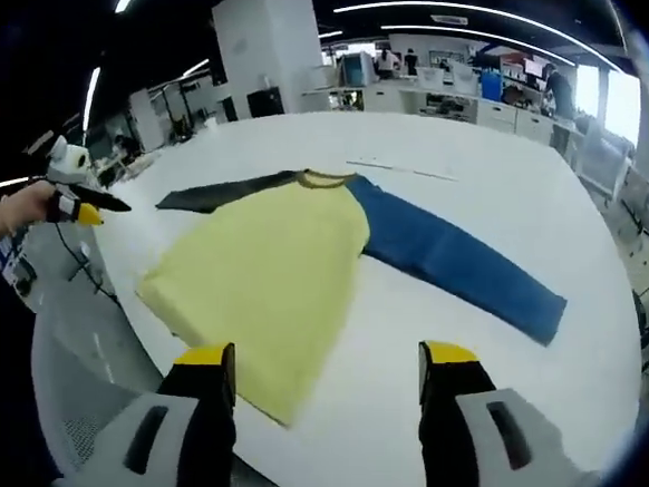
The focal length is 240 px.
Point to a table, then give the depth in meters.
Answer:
[420,208], 0.378 meters

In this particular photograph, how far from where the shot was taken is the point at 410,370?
194 millimetres

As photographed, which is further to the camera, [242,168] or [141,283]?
[242,168]

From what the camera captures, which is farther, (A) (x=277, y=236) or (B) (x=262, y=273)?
(A) (x=277, y=236)

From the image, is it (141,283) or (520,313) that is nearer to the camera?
(520,313)

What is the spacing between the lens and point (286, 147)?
72.2 cm

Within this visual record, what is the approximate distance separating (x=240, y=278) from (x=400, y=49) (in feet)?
22.92

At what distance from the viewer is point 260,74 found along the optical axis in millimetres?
2394

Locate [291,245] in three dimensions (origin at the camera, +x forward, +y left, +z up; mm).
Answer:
(352, 49, -3)

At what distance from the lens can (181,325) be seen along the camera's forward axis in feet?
0.87

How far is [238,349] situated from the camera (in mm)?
234

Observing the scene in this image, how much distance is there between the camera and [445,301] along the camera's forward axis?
0.796ft

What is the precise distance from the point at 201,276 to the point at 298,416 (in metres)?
0.25

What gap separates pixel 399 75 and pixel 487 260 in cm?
496.5

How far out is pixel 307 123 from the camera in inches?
37.57

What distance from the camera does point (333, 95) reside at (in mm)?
3292

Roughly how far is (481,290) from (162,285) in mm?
475

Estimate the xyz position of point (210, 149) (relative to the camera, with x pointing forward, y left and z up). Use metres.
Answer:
(0.931, 0.524, 0.428)
